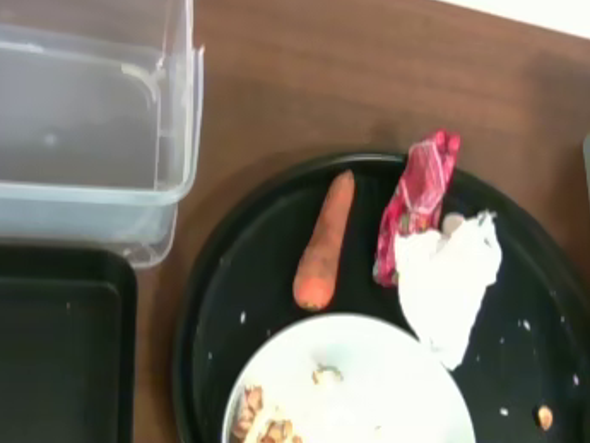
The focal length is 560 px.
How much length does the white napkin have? 4.8 in.
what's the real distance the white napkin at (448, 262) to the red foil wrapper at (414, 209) 2.0 in.
